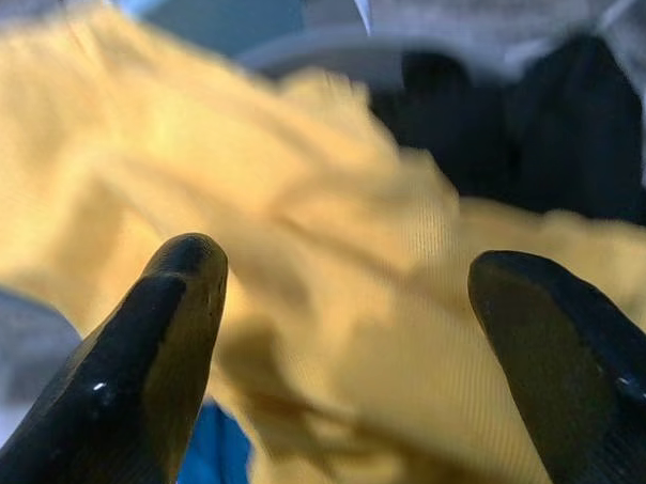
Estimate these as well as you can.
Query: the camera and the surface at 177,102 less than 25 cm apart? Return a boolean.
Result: True
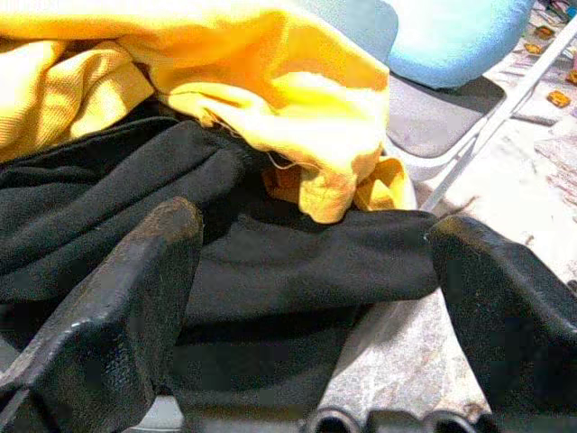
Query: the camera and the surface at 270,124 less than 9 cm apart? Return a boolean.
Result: False
